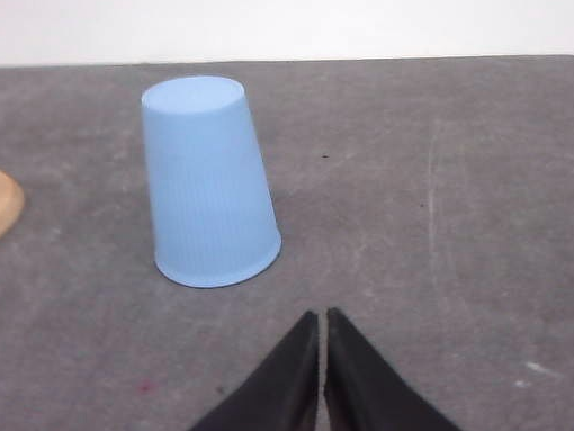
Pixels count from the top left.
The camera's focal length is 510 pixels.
I'd like the distance from the camera to point (x=126, y=311). Tell me briefly.
Answer:
Around 30.3 centimeters.
When you look at this photo, can you tell me which of the two, point (x=522, y=174) or point (x=241, y=65), is positioned farther away from the camera that took it? Answer in a sentence.
Answer:
I'd go with point (x=241, y=65).
Camera-to-point (x=260, y=257) range? Answer in a sentence.
Answer:
It's roughly 32.2 centimeters from the lens.
how much behind point (x=572, y=427) is point (x=378, y=74)
Answer in a sentence.
Answer:
Point (x=378, y=74) sits 41.5 centimeters further back.
